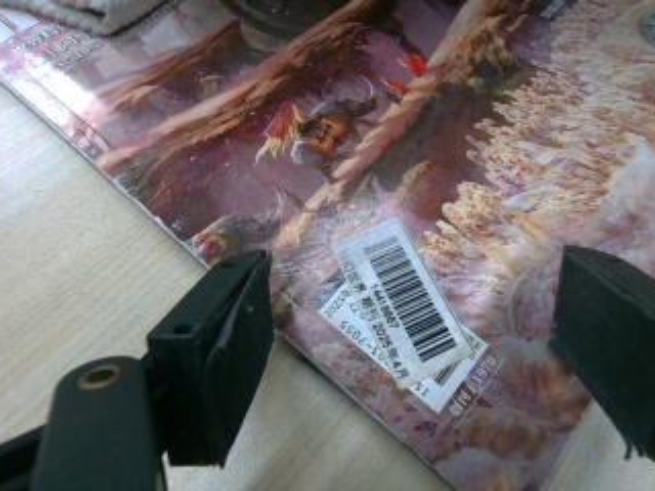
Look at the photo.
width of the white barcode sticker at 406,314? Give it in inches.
0.7 in

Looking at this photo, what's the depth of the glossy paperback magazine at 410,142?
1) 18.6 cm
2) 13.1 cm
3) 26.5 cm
2

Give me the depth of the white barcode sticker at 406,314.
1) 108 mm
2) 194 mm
1

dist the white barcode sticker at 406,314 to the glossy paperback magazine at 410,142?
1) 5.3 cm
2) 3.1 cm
1

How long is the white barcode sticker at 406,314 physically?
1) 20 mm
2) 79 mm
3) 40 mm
3

